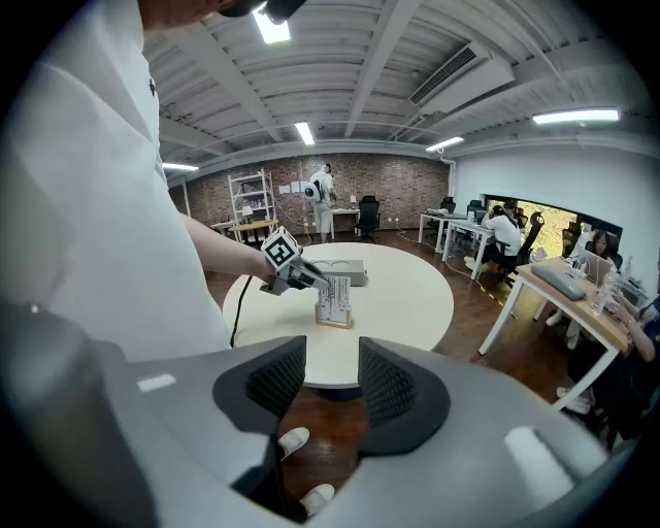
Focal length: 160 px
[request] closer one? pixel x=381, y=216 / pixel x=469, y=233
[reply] Pixel x=469, y=233
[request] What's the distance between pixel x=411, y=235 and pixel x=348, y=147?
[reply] 2.86 meters
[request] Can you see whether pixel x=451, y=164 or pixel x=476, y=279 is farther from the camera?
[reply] Pixel x=451, y=164
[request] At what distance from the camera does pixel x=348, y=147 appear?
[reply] 3.54 meters
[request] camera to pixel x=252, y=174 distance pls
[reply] 3.74 meters
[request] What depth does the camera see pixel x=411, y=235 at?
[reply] 3.82 meters
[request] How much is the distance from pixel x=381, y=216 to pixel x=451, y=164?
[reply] 2.61 meters
